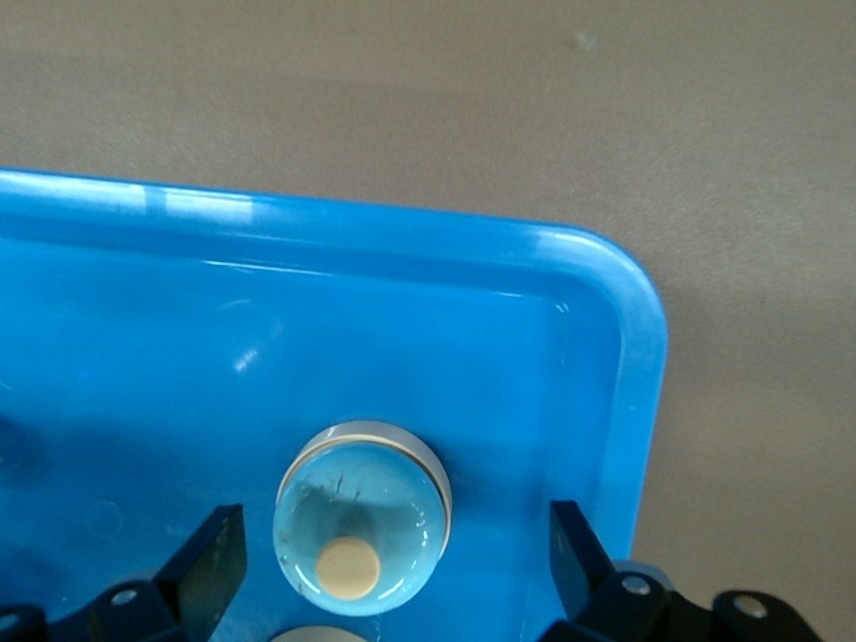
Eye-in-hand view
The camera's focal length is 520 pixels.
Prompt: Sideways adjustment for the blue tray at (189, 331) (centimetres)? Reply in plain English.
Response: 7.8 centimeters left, roughly.

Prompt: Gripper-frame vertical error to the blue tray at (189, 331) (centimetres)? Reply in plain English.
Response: Moving 5.3 centimeters up aligns it.

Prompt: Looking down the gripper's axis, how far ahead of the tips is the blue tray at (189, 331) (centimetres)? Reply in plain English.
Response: I'd say 3.4 centimeters.

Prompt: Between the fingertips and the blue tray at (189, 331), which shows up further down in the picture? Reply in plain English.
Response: The fingertips are further down in the picture.

